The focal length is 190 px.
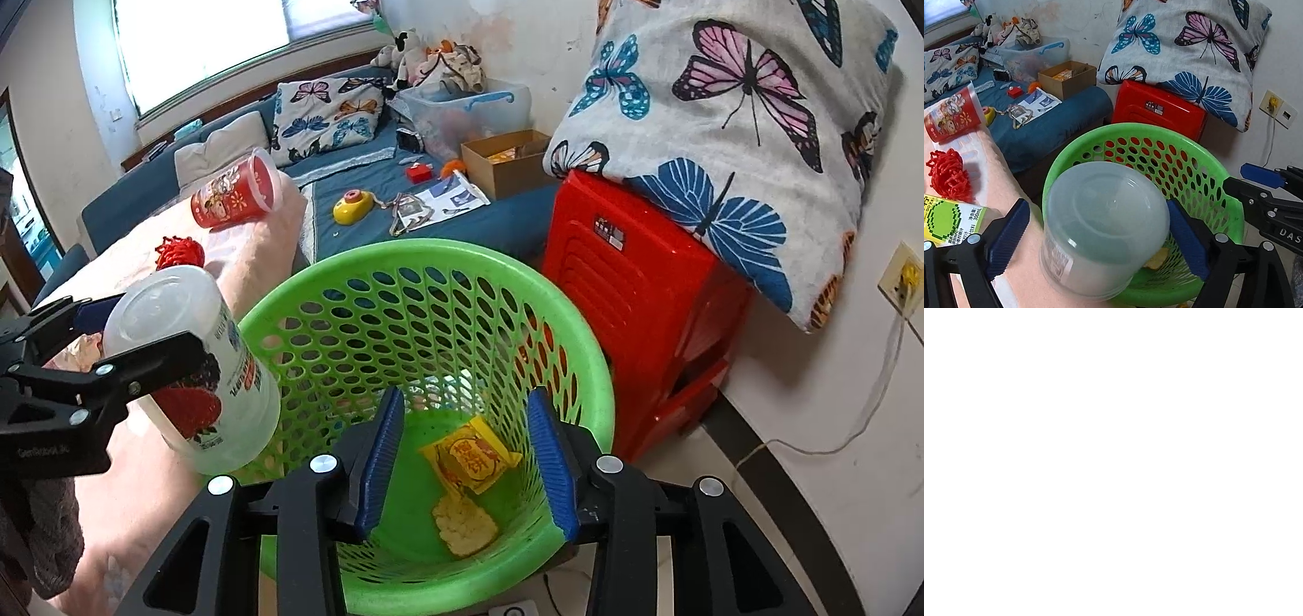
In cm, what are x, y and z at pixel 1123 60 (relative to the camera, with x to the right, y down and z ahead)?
(4.0, -31.6, 58.5)

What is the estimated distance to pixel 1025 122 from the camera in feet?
2.50

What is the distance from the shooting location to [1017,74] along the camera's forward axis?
0.97 m

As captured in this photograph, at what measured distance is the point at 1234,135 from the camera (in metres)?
0.69

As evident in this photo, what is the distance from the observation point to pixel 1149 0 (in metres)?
0.46

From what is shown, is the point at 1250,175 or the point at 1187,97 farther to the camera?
the point at 1187,97

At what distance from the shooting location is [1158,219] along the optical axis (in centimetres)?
9.8

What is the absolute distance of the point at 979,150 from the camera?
24.0 cm

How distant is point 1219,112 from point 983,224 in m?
0.55

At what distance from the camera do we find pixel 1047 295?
0.418 feet

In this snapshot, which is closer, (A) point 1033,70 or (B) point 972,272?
(B) point 972,272

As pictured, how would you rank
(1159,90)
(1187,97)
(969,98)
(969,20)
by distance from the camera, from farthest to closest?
(969,20) → (1159,90) → (1187,97) → (969,98)

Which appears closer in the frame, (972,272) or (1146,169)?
(972,272)

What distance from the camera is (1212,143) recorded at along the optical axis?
0.79 m

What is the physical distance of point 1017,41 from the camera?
102.4cm

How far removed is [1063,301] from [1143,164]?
0.910 ft

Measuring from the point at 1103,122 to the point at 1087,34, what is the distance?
506 mm

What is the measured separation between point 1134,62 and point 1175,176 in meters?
0.40

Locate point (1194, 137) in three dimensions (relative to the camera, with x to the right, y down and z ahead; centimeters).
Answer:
(23.6, -4.6, 50.4)

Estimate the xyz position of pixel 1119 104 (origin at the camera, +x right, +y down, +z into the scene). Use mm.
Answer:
(21, -159, 593)

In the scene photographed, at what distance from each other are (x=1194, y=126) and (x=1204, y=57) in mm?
205

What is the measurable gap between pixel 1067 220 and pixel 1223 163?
908 mm

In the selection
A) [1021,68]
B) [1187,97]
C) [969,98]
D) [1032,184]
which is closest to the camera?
[969,98]
